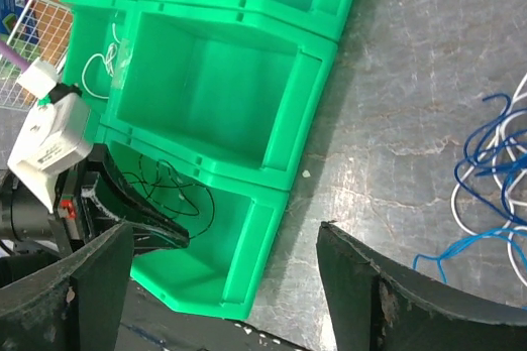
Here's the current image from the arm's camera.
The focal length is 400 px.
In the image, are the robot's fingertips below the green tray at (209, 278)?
no
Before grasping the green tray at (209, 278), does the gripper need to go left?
yes
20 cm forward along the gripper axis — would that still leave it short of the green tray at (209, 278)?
no
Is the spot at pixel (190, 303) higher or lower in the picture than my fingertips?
lower
